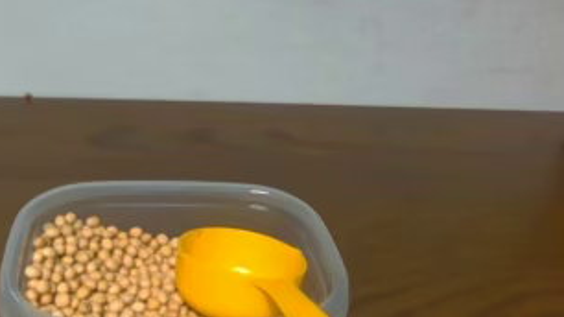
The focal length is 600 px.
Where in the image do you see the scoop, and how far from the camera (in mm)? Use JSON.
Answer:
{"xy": [284, 306], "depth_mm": 250}

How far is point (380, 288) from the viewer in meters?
0.394

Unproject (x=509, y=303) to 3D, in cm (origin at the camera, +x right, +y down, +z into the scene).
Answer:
(14.7, 9.5, 40.2)

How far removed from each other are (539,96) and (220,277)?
22.06 inches

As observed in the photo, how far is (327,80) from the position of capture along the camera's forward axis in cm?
64.2

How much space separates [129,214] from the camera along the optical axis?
0.319 metres

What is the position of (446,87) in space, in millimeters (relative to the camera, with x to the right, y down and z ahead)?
(178, -77, 683)

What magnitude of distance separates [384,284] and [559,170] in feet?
0.938

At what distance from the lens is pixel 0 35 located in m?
0.536

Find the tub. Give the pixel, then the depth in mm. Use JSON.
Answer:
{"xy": [172, 303], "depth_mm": 279}

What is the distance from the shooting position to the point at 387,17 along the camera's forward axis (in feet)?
2.062

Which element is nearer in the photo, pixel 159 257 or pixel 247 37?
pixel 159 257

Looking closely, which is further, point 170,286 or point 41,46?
point 41,46

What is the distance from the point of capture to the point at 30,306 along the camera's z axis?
0.756 feet

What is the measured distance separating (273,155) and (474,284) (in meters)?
0.204

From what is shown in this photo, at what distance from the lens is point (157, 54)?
0.582 metres

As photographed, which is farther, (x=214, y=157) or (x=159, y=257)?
(x=214, y=157)

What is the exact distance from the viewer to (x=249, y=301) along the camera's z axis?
0.878ft

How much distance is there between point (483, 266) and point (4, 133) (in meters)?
0.401
